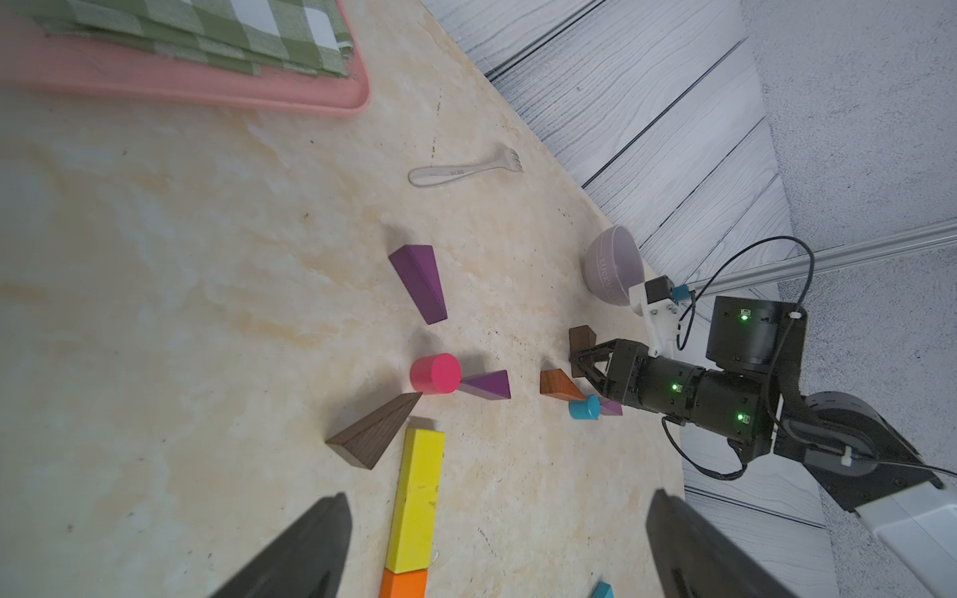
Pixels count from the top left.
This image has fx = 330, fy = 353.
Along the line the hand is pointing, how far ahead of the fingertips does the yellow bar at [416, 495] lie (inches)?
4.0 inches

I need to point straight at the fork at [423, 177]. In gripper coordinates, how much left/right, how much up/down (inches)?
left: 2.5 inches; up: 2.2 inches

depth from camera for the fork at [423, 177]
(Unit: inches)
12.6 inches

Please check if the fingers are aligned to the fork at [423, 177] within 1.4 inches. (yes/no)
no

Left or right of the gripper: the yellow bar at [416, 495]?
left

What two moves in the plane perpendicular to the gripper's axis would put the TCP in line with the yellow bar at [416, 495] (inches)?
left: 2.1 inches; down: 5.2 inches

